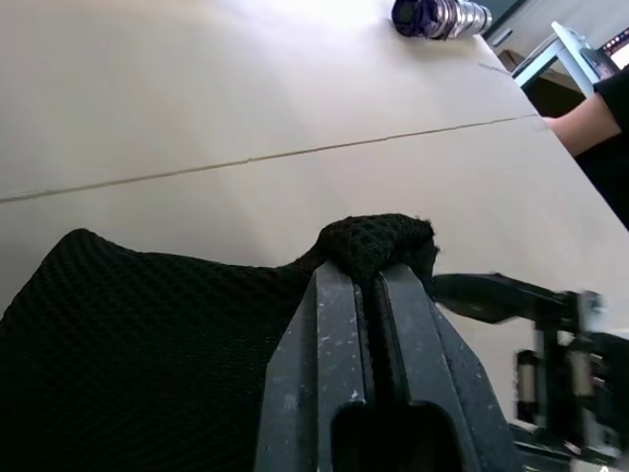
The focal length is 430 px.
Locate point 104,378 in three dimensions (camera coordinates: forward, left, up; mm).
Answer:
(124, 62, -42)

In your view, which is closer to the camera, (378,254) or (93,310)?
(378,254)

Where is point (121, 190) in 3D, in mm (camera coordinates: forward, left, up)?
(198, 89, 21)

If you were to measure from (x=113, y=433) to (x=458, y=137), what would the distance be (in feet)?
1.273

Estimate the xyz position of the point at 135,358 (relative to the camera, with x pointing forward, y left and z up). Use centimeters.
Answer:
(12.1, 5.1, -3.5)

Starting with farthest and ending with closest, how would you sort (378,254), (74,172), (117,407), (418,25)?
(418,25) > (74,172) > (117,407) > (378,254)

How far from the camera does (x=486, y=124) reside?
47.3 centimetres

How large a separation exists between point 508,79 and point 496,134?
18.1 centimetres

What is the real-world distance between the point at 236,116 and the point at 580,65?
3.767ft

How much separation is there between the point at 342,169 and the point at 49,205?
0.588 feet

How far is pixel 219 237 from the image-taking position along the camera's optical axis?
0.215m

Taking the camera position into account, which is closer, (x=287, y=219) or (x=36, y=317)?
(x=36, y=317)

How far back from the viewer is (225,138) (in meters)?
0.251

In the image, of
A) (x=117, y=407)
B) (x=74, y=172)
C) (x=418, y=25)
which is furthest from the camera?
(x=418, y=25)

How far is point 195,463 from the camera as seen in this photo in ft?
0.363

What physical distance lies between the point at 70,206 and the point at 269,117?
0.465 ft

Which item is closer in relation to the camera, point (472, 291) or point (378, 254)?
point (378, 254)

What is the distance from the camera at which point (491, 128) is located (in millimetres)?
474

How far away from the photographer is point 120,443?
0.124m

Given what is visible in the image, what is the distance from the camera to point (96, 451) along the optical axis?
0.126 metres

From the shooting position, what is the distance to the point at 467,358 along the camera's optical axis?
0.065 meters

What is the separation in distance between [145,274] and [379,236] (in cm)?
7.9

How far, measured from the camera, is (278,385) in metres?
0.060
